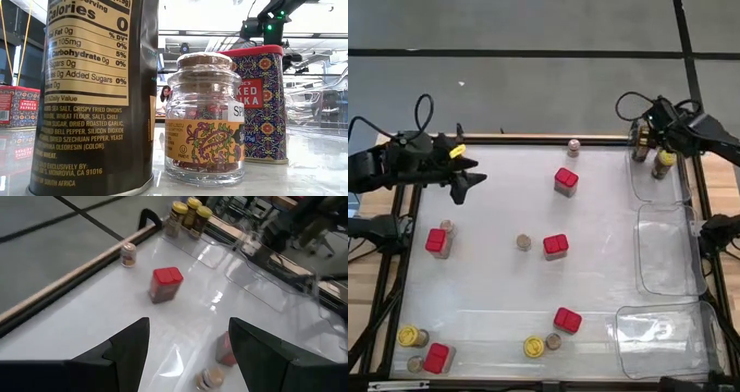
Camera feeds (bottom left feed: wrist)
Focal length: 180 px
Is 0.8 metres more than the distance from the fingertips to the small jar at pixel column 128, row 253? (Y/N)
Y.
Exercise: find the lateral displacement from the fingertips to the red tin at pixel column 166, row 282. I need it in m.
0.030 metres to the left.
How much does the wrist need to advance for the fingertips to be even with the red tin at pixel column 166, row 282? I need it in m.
0.283 metres.
